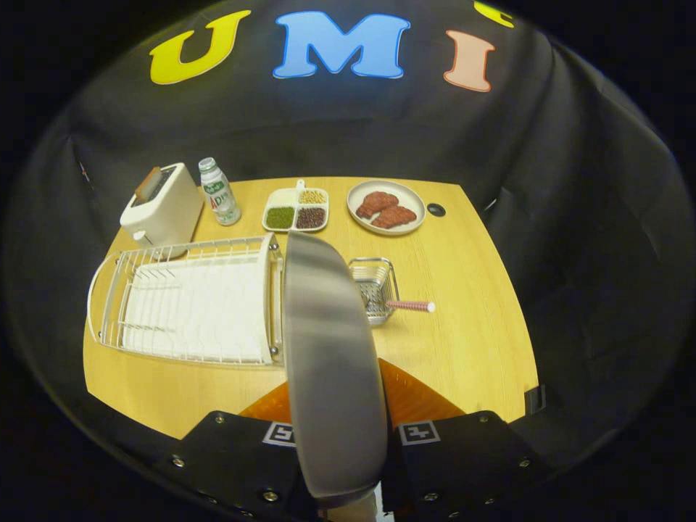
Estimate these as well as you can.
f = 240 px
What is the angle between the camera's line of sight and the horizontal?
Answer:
58°
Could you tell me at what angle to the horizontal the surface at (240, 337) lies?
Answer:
1°
